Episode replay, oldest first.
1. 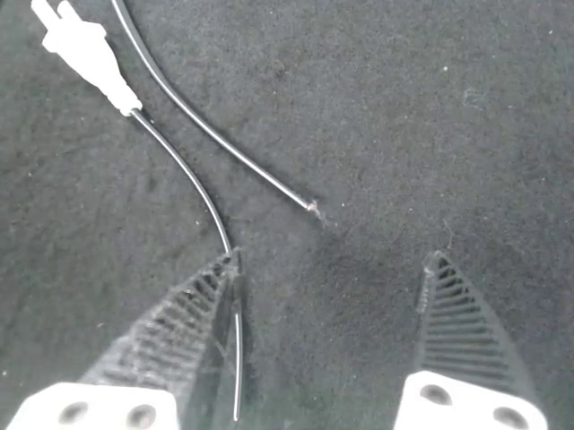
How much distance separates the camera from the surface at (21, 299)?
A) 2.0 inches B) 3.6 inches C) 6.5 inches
C
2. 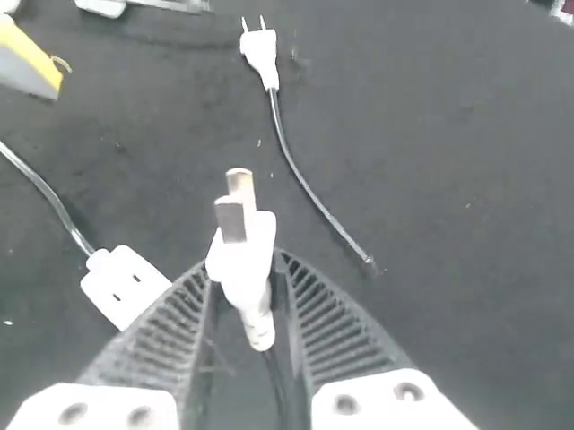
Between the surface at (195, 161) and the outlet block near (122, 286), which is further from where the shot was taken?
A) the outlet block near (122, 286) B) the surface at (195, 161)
B
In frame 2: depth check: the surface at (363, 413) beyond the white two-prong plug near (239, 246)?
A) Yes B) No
B
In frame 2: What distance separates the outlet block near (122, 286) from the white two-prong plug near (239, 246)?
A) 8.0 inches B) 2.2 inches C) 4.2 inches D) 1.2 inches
C
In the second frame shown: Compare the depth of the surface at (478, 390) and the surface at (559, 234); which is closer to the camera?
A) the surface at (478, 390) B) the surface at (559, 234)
A
